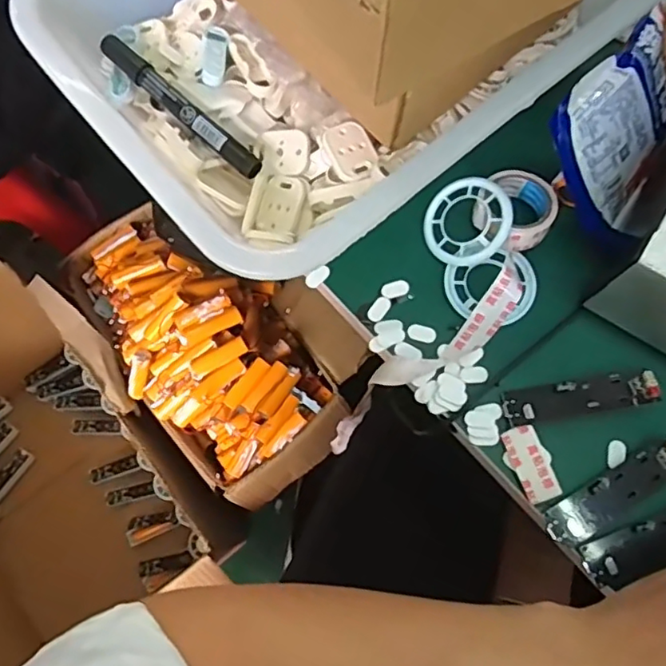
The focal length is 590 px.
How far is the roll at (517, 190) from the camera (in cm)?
38.9
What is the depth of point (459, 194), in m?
0.380
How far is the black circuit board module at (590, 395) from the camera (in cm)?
35.9
